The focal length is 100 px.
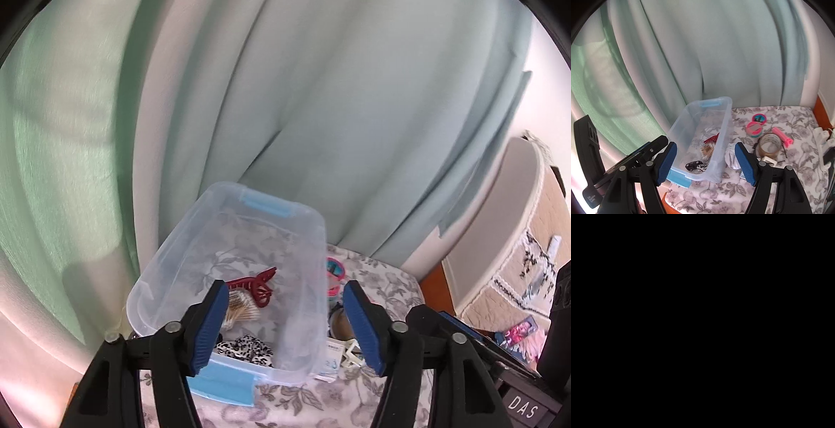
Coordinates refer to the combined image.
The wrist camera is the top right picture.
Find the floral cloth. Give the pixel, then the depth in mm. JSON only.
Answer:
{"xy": [719, 197], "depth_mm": 251}

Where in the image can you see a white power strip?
[823,136]

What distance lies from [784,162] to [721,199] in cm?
24.9

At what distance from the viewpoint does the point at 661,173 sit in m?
0.066

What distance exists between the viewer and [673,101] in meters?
0.447

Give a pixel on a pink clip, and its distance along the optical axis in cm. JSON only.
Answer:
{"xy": [783, 136], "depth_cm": 29.6}

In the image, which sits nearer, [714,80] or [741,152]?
[741,152]

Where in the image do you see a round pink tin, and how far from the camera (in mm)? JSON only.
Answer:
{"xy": [759, 118], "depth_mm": 430}

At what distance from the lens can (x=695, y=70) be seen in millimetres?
430

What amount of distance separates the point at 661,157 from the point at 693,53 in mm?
425

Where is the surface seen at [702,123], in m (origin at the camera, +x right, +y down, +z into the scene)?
(-0.014, 0.043, 0.570)

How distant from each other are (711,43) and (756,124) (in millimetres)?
369

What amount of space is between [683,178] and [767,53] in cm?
47.3

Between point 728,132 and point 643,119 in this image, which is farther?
point 643,119

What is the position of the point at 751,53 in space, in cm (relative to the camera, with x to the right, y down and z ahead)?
(16.9, -22.7, 28.9)

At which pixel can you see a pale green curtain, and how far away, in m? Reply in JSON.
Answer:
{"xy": [686, 57], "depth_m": 0.382}

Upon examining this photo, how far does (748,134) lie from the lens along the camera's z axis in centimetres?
39.3

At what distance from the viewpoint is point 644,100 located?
0.333 meters

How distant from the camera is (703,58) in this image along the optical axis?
34.9 cm

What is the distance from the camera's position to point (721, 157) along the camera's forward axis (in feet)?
0.964

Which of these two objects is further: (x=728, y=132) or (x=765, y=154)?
(x=728, y=132)

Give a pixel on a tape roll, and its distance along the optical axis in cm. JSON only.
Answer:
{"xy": [770, 146], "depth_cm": 31.7}

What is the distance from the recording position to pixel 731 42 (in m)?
0.278
